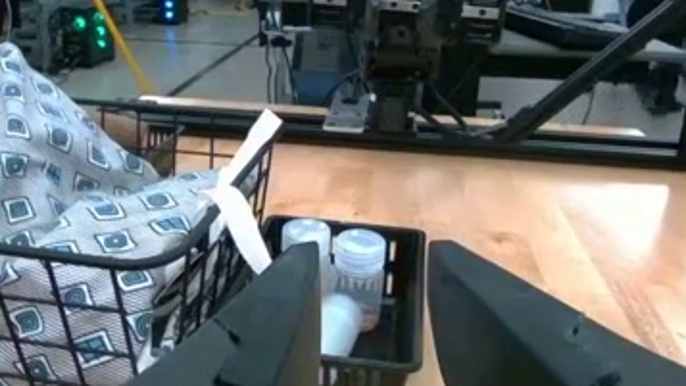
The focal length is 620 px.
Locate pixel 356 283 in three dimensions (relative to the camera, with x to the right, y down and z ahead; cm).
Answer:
(0.8, 5.6, 39.2)

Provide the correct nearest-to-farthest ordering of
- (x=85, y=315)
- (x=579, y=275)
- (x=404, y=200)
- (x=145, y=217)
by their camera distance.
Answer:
(x=85, y=315), (x=145, y=217), (x=579, y=275), (x=404, y=200)

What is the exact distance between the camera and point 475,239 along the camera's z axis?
21.95 inches

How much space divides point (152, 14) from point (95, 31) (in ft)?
2.383

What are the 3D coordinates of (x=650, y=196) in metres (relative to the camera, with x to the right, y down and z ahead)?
(0.323, 0.003, 0.667)

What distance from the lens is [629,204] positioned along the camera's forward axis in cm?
64.3

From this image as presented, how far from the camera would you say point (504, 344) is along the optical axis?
0.247 feet

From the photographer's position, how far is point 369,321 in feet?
1.303

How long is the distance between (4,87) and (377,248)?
267 mm

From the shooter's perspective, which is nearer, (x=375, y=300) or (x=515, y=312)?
(x=515, y=312)

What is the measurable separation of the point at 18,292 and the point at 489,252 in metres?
0.366

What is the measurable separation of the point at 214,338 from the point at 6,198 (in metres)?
0.354

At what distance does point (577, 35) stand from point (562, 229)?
2.130 feet

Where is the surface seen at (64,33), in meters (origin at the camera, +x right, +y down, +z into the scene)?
(-2.016, -1.151, 4.344)

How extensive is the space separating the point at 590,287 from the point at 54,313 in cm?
38.1

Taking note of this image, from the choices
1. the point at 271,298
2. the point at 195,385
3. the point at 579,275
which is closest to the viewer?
the point at 195,385

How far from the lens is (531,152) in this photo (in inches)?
29.73

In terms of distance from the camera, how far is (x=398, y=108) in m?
0.753

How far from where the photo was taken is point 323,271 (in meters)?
0.399

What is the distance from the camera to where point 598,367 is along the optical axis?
2.52 inches

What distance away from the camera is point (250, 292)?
0.274 ft

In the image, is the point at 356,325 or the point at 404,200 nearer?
the point at 356,325

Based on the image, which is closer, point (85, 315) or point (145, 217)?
point (85, 315)
